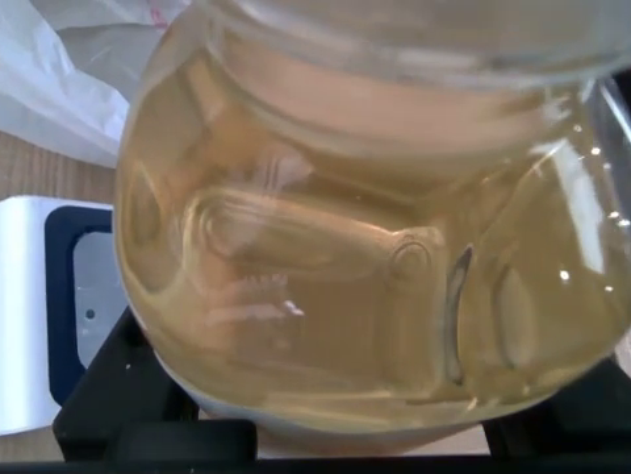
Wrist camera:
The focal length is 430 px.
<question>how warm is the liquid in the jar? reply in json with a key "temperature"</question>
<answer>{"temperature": "can't tell from a photo"}</answer>
<question>Estimate how far from the lens the spot at pixel 23,377 is. Use a full sentence.</question>
<answer>The distance between the lens and the spot at pixel 23,377 is 15.0 cm.</answer>
<question>From the camera, how far is the spot at pixel 11,142? Use a full sentence.</question>
<answer>By my estimate, the spot at pixel 11,142 is 21.8 cm from the camera.</answer>
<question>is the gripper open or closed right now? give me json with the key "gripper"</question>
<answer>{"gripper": "open, with its fingers apart around the jar"}</answer>
<question>Is the spot at pixel 112,294 set back farther from the camera than the spot at pixel 126,20? Answer yes or no.</question>
<answer>No</answer>
<question>The spot at pixel 118,49 closer than the spot located at 19,316? Answer yes or no.</question>
<answer>No</answer>
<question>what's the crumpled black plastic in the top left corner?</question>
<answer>it's white, not black; looks like a plastic bag</answer>
